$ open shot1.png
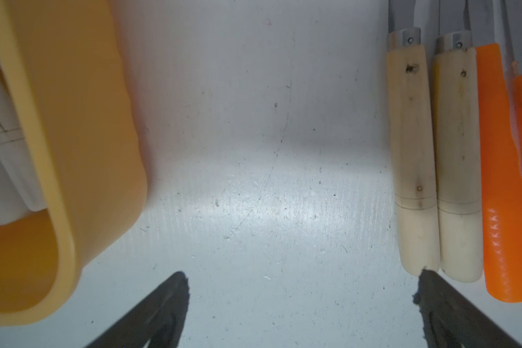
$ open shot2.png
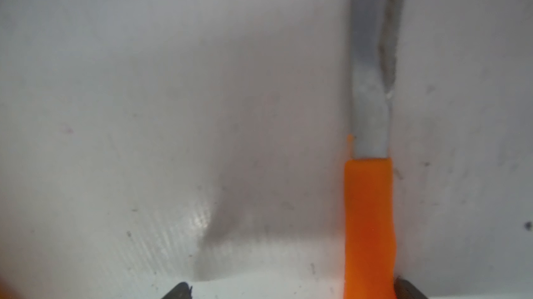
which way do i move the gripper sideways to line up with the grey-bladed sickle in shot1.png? right
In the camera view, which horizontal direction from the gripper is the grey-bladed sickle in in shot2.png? right
